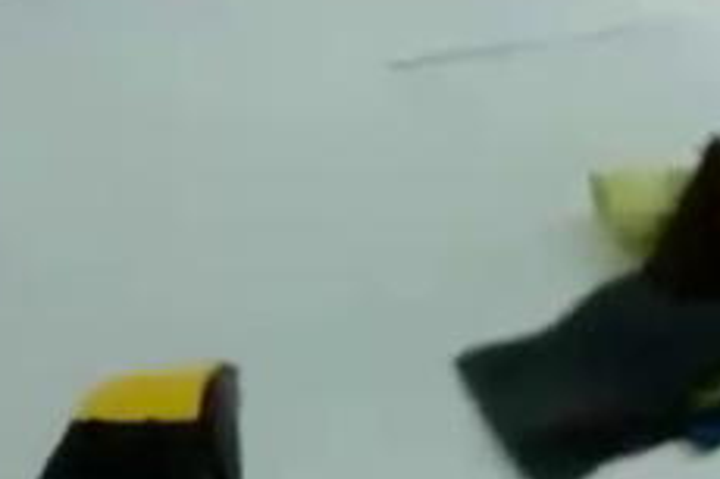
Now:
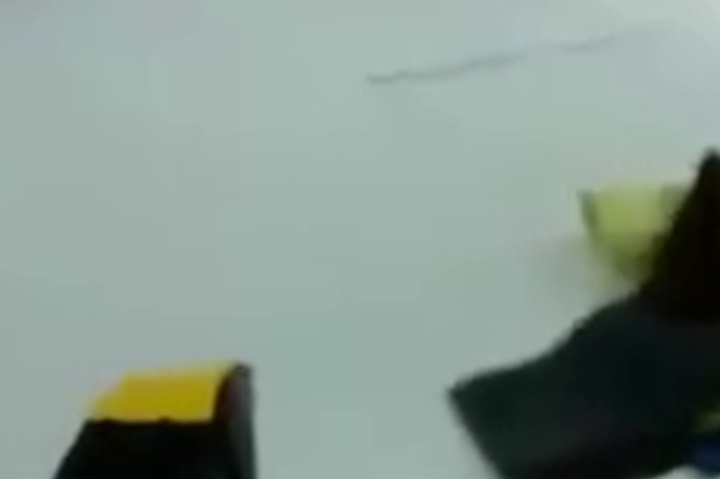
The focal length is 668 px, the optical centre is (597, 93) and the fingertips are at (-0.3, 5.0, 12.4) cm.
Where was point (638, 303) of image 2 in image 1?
[642, 280]
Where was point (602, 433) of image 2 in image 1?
[604, 405]
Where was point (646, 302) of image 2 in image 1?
[649, 279]
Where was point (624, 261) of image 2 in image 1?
[629, 239]
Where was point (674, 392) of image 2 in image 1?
[674, 369]
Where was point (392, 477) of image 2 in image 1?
[397, 444]
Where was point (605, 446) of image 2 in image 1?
[605, 418]
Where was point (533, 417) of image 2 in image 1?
[537, 388]
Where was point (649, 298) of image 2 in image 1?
[652, 276]
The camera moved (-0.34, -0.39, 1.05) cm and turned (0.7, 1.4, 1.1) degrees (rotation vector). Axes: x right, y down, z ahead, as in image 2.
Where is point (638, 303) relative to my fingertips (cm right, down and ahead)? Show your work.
Match in image 1: (642, 280)
Lens distortion: too large to triangulate
Depth ≈ 30.4 cm
Right of the camera ≈ 1.9 cm
Down from the camera ≈ 9.9 cm
Offset = (right, down, depth) - fingertips = (1.9, 9.9, 30.4) - (-0.3, 5.0, 12.4) = (2.2, 4.9, 18.0) cm
Between the fingers? no
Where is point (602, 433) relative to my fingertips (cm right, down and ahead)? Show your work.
Match in image 1: (604, 405)
Lens distortion: too large to triangulate
Depth ≈ 24.5 cm
Right of the camera ≈ 0.2 cm
Down from the camera ≈ 13.7 cm
Offset = (right, down, depth) - fingertips = (0.2, 13.7, 24.5) - (-0.3, 5.0, 12.4) = (0.5, 8.7, 12.1) cm
Between the fingers? no
